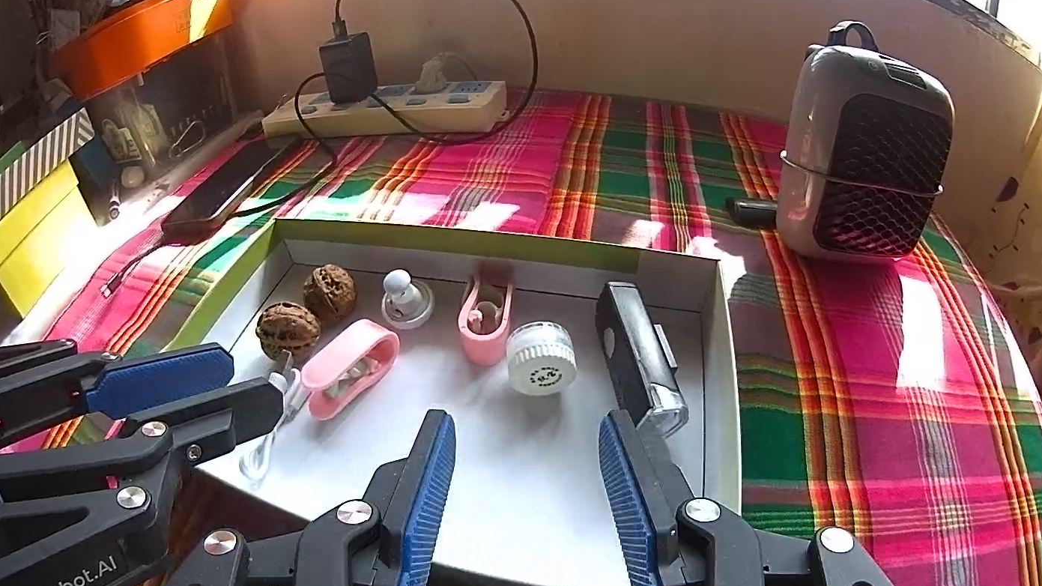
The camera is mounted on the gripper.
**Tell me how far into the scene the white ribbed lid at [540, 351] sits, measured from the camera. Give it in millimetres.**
about 174 millimetres

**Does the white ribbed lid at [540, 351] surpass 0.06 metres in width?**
no

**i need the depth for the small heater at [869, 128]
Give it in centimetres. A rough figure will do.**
about 18 centimetres

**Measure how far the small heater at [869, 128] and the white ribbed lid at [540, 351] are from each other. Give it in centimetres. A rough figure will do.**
about 21 centimetres

